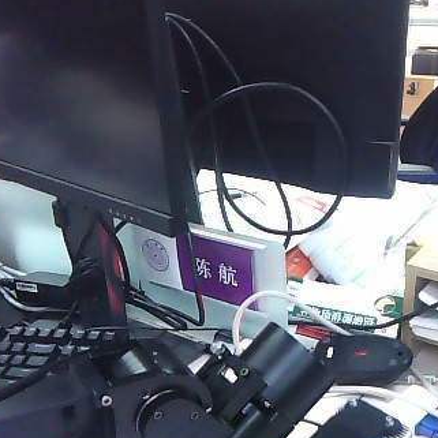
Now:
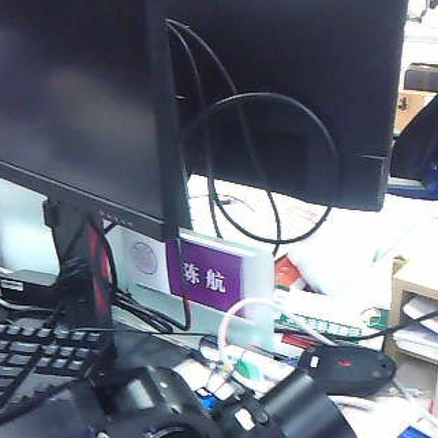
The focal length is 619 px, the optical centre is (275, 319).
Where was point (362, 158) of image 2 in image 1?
[371, 145]
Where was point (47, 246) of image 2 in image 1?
[59, 247]
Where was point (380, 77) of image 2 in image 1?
[384, 64]
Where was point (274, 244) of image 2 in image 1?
[285, 236]
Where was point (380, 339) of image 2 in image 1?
[395, 327]
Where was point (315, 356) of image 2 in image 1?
[331, 347]
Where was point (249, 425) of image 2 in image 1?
moved
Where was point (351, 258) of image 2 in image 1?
[363, 247]
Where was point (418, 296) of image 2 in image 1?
[432, 282]
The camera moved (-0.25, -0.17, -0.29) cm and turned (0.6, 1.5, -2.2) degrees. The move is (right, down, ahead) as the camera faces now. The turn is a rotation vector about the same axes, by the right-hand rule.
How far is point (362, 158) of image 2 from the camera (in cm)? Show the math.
In image 1: (371, 145)
Lens distortion: small
Without the rotation = (371, 145) rotated by (-0.6, -1.5, 2.2) degrees = (361, 156)
Shift in y = 156 − 158 = -2 px, too small to triangulate
Depth ≈ 69.2 cm
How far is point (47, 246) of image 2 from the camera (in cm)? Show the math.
In image 1: (59, 247)
Lens distortion: small
Without the rotation = (59, 247) rotated by (-0.6, -1.5, 2.2) degrees = (44, 244)
Shift in x = 44 − 47 = -3 px, too small to triangulate
Depth ≈ 89.2 cm
